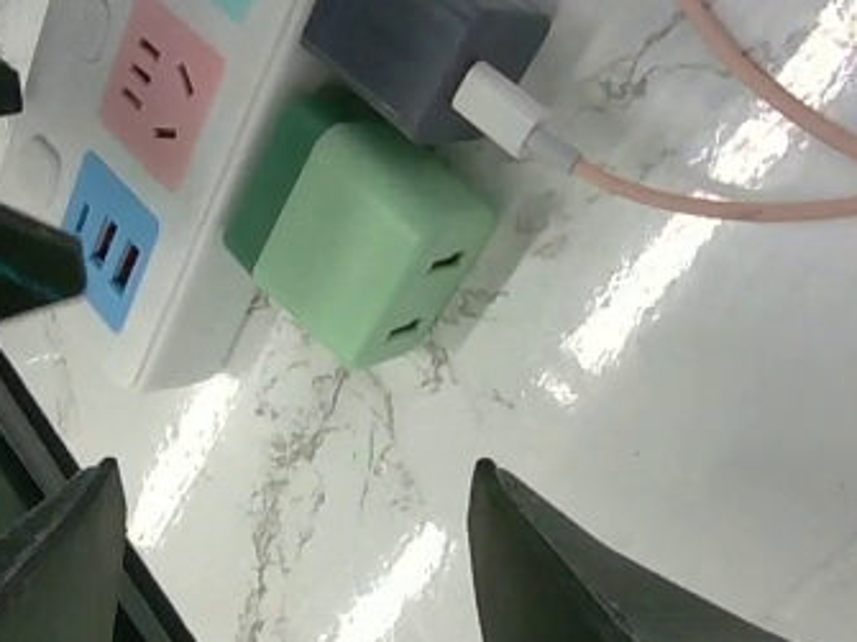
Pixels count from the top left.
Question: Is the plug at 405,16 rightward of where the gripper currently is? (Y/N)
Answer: Y

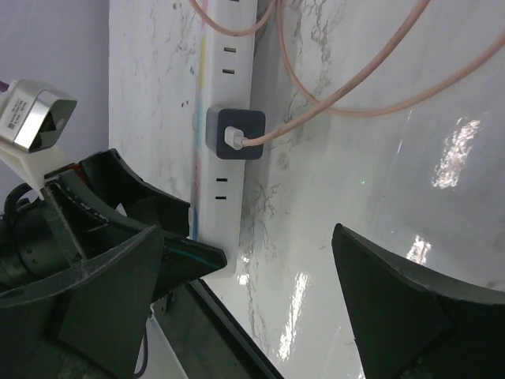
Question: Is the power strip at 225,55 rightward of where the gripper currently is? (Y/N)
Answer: N

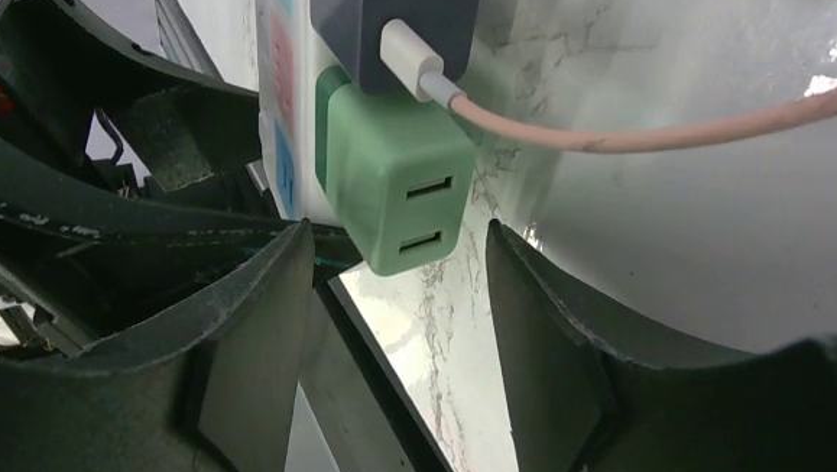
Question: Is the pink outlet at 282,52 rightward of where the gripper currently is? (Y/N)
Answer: N

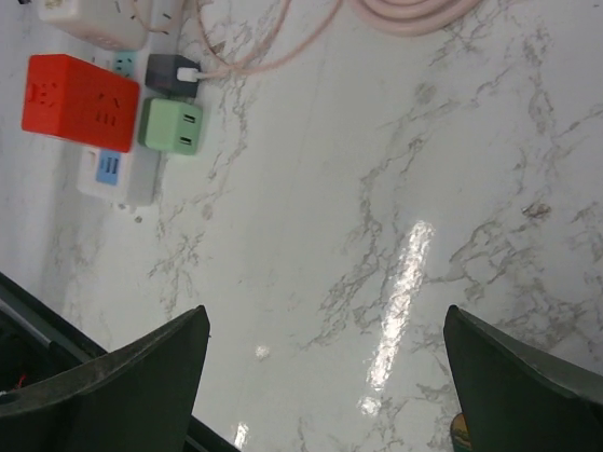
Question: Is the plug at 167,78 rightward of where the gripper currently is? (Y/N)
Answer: N

